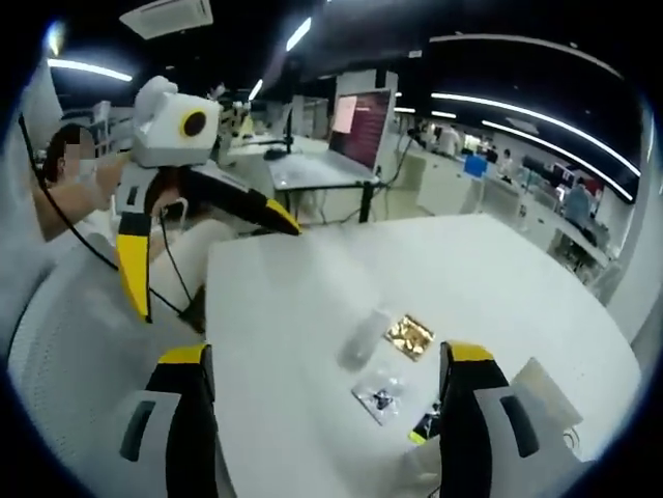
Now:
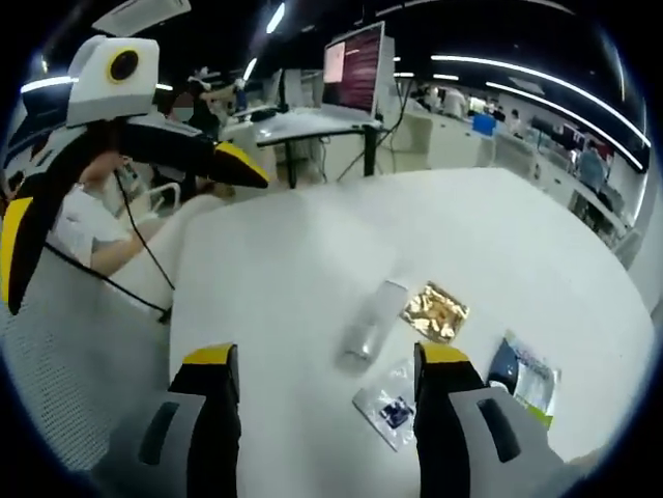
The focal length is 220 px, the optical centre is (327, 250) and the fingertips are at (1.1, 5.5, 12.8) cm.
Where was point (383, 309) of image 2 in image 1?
[372, 330]
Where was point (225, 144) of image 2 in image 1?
[270, 201]
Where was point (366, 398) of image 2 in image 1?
[361, 389]
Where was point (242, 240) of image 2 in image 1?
[261, 270]
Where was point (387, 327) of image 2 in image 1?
[374, 343]
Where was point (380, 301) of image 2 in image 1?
[370, 323]
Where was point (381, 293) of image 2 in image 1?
[371, 318]
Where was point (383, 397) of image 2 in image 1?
[372, 389]
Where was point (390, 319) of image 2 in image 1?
[376, 337]
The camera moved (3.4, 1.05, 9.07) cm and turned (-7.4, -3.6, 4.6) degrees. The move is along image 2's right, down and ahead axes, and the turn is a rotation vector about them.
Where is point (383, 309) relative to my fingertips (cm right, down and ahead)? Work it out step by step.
In image 1: (372, 330)
Lens distortion: too large to triangulate
Estimated depth ≈ 18.9 cm
Right of the camera ≈ 5.1 cm
Down from the camera ≈ 5.4 cm
From the fingertips = (right, down, depth) - fingertips = (5.1, 5.4, 18.9) - (1.1, 5.5, 12.8) = (4.0, -0.1, 6.1) cm
Between the fingers? no
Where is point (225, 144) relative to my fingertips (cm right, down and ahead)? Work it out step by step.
In image 1: (270, 201)
Lens distortion: too large to triangulate
Estimated depth ≈ 13.7 cm
Right of the camera ≈ -7.6 cm
Down from the camera ≈ -7.8 cm
From the fingertips = (right, down, depth) - fingertips = (-7.6, -7.8, 13.7) - (1.1, 5.5, 12.8) = (-8.7, -13.3, 0.9) cm
Between the fingers? no
